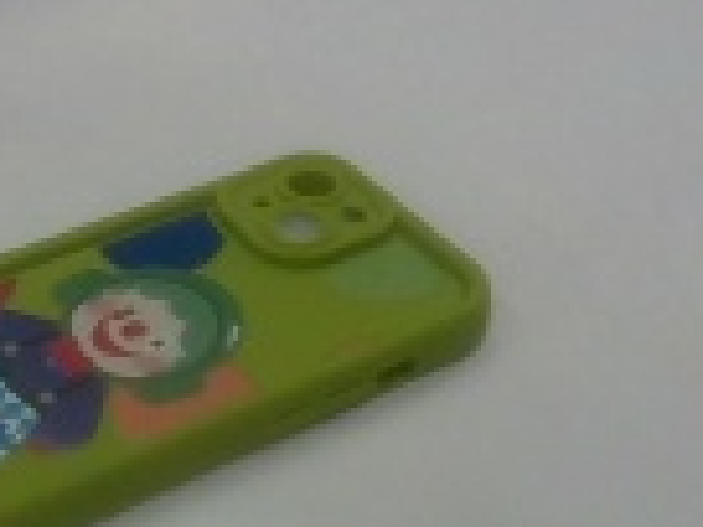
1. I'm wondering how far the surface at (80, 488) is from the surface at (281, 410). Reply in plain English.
The straight-line distance between the surface at (281, 410) and the surface at (80, 488) is 0.05m.
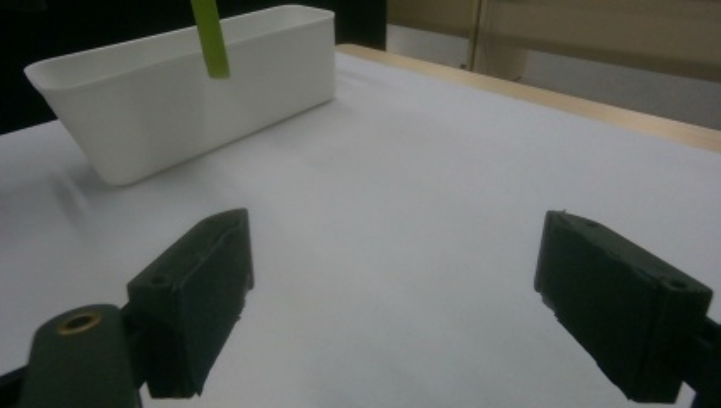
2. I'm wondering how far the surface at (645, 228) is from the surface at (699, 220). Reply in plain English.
The straight-line distance between the surface at (699, 220) and the surface at (645, 228) is 0.04m.
